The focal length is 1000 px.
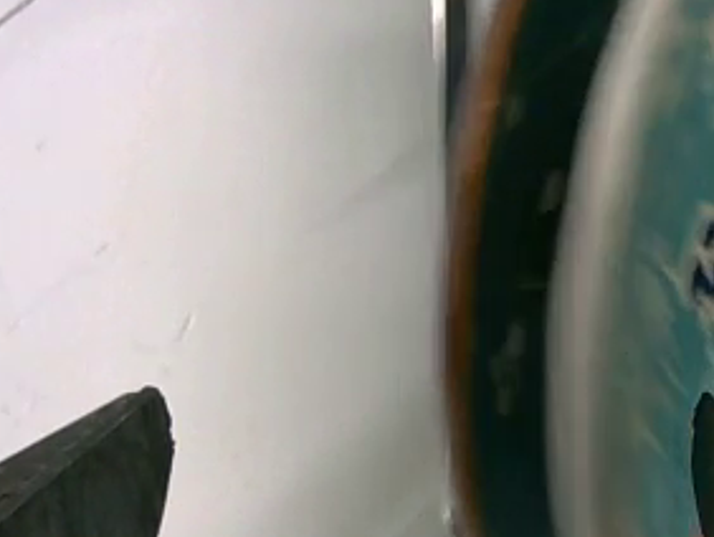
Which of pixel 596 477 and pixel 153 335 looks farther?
pixel 153 335

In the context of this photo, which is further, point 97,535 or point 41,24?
point 41,24

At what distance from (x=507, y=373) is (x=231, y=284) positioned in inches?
13.69

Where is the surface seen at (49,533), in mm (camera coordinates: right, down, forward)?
(-33, 29, 111)

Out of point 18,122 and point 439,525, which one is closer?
point 18,122

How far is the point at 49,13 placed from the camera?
1.318 feet

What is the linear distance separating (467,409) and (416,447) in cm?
46.0

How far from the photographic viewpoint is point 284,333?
1.696ft

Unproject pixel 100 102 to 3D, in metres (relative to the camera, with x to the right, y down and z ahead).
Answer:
(-0.104, -0.068, 0.424)

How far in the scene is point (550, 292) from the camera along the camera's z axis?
0.497ft

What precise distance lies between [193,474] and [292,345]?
0.081 m

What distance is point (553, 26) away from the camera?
0.475 ft

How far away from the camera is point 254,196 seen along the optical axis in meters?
0.487

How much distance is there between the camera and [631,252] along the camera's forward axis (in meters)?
0.153

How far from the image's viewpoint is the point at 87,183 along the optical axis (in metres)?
0.428

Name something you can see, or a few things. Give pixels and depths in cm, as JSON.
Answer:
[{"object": "teal plate", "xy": [530, 191], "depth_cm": 14.7}]

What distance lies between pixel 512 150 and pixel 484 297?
22mm

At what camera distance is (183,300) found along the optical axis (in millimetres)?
473
